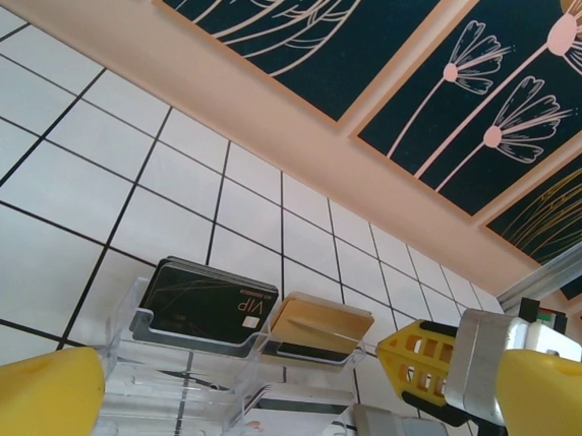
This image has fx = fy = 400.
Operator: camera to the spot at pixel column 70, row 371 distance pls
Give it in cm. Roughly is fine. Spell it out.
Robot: Eight centimetres
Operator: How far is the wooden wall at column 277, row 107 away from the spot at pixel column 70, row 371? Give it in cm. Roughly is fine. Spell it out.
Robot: Fifty-nine centimetres
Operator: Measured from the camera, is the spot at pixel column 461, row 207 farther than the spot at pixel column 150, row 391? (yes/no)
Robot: Yes
